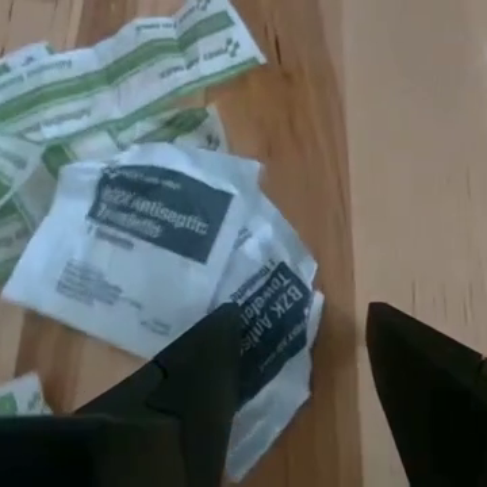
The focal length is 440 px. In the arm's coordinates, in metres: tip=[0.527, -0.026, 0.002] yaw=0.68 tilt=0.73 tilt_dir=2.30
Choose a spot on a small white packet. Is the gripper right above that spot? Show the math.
Small white packet: at (14, 398)
Where the gripper would land: (310, 318)
Error right in the image ≈ -0.073 m
Error up in the image ≈ -0.018 m
Image right, in the arm's axes = (cos(yaw), sin(yaw)) = (cos(0.68), sin(0.68)) = (0.778, 0.629)
Image up, in the arm's axes = (-sin(yaw), cos(yaw)) = (-0.629, 0.778)
Move = error right × image right + error up × image up = -0.073 × (0.778, 0.629) + (-0.018) × (-0.629, 0.778) = (-0.045, -0.060) m
Goal = tip + move = (0.527, -0.026) + (-0.045, -0.060) = (0.482, -0.086) m
Distance to move = √((-0.045)² + (-0.060)²) = 0.075 m
Lined up (within 0.02 m)? 0.075 ≥ 0.02, so no
